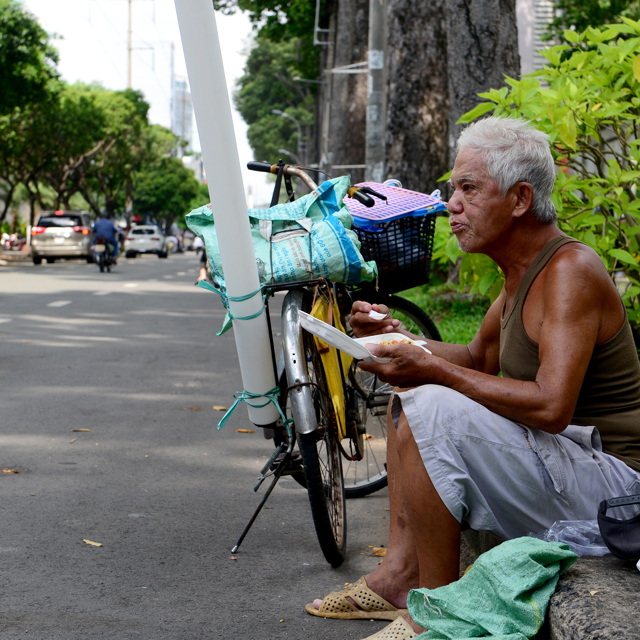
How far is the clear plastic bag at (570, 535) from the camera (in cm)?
273.2
